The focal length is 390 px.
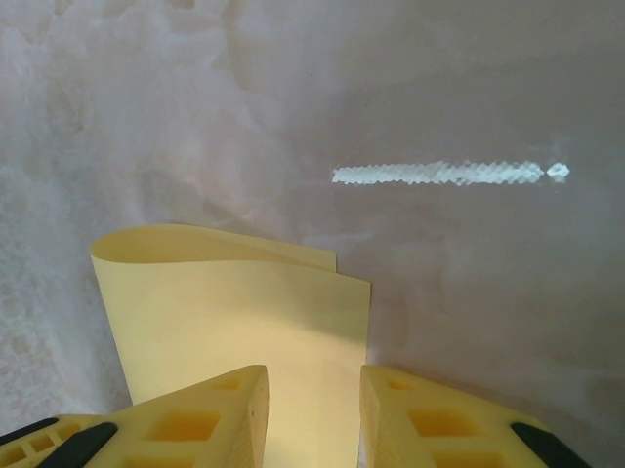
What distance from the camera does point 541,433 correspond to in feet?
0.197

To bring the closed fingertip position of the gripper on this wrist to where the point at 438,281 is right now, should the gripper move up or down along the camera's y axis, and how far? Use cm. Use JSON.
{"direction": "up", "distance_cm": 2.6}

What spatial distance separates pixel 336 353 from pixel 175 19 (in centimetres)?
10.5

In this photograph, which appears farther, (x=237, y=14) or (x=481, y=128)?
(x=237, y=14)

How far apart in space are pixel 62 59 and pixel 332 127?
0.135 meters

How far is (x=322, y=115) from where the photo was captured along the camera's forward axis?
0.289 feet

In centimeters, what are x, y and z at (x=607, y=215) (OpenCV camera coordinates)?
(4.7, -0.4, 6.1)

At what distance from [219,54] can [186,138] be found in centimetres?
2.9

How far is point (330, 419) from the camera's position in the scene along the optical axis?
110 millimetres

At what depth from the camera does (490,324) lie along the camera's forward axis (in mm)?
76

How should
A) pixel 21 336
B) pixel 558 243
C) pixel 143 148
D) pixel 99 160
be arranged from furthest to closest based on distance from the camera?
pixel 21 336 → pixel 99 160 → pixel 143 148 → pixel 558 243

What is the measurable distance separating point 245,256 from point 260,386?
0.039 metres

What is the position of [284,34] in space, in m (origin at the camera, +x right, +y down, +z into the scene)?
(-0.007, -0.048, 0.089)

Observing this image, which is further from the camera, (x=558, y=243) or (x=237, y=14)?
(x=237, y=14)

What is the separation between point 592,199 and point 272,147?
6.9 centimetres

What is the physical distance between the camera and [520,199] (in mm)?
68

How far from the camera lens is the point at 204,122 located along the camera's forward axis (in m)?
0.113

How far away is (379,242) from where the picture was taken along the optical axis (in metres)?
0.087

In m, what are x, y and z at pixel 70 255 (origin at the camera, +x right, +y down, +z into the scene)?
(-0.127, 0.009, 0.199)

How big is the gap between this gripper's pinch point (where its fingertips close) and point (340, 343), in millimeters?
12

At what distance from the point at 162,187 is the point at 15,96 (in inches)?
5.08

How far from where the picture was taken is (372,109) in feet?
0.264

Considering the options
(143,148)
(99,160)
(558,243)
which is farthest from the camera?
(99,160)

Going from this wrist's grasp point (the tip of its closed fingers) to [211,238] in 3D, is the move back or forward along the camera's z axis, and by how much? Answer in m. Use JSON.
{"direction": "forward", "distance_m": 0.027}

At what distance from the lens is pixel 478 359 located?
0.079 m

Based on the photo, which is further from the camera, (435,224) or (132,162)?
(132,162)

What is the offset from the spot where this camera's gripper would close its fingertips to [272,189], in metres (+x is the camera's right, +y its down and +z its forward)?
(-0.011, -0.048, 0.009)
